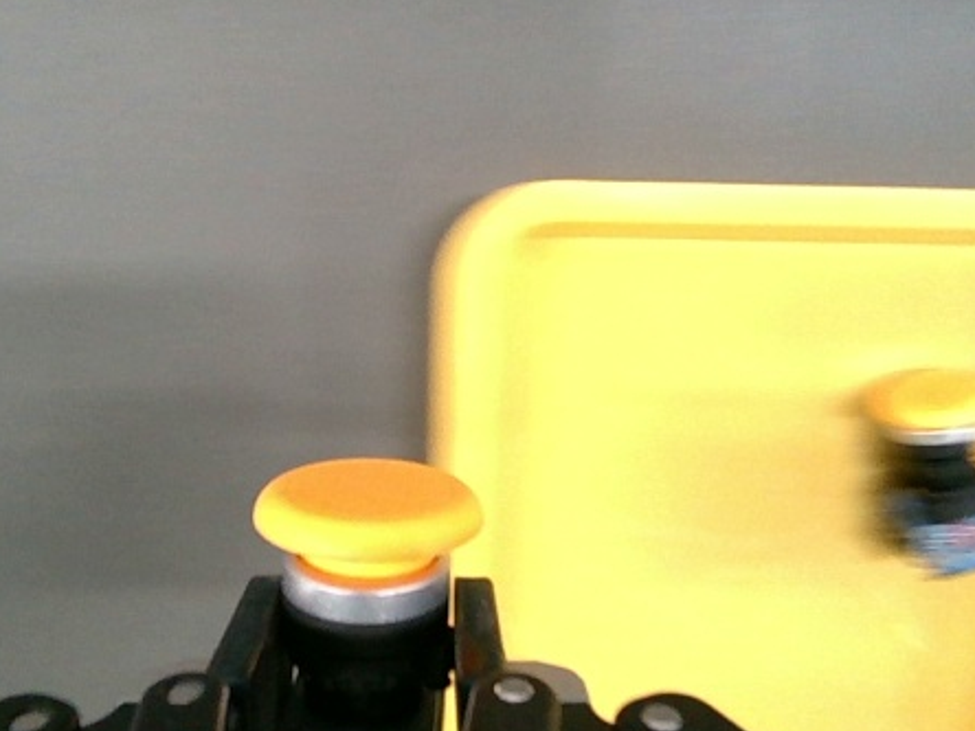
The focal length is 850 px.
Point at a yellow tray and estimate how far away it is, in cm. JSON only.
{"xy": [657, 356], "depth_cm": 33.8}
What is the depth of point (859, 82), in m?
0.312
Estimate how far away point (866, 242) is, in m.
0.323
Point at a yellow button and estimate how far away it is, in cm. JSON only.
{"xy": [370, 521], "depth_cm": 13.9}
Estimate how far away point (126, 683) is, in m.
0.388
